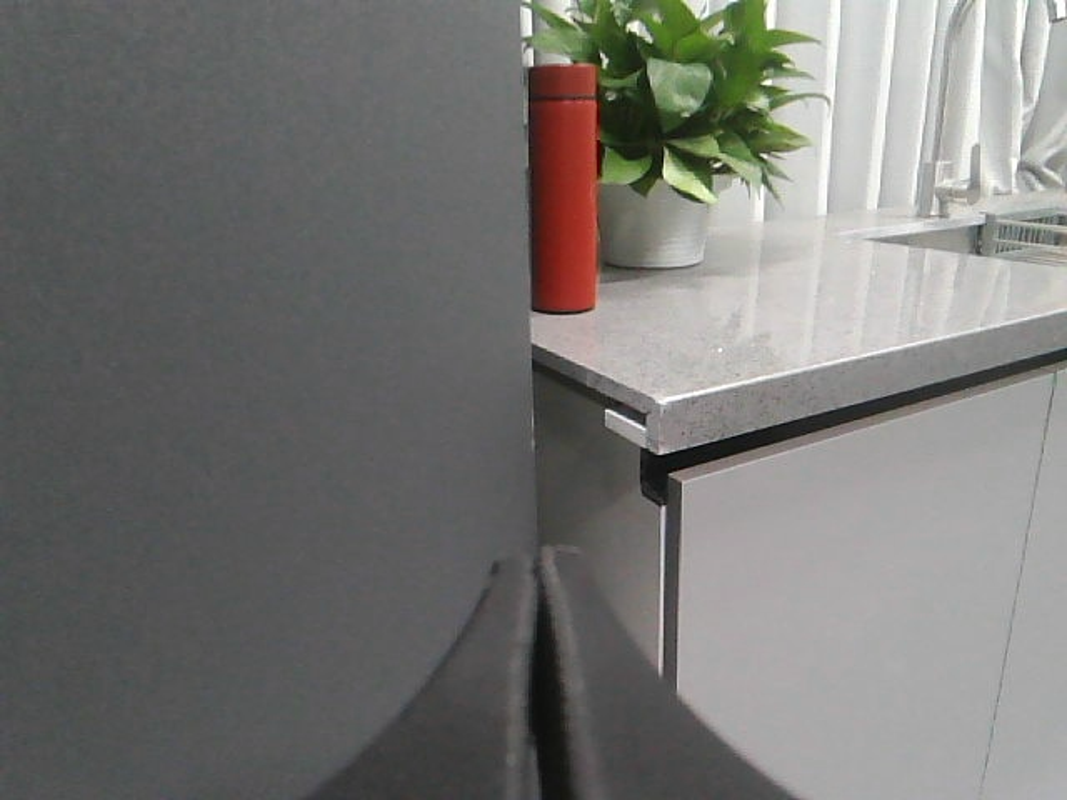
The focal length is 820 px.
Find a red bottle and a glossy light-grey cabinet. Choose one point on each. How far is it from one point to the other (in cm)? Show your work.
Red bottle: at (564, 187), depth ≈ 85.4 cm
Glossy light-grey cabinet: at (851, 600), depth ≈ 82.3 cm
Difference in the image plane ≈ 50.7 cm
Depth difference = 85.4 - 82.3 = 3.1 cm
Distance = sqrt(difference in the image plane^2 + depth difference^2) = sqrt(50.7^2 + 3.1^2) = 50.8 cm
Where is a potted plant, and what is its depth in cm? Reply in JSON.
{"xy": [684, 84], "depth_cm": 99.3}
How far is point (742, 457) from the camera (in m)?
0.693
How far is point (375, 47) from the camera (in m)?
0.443
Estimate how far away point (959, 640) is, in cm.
94.8
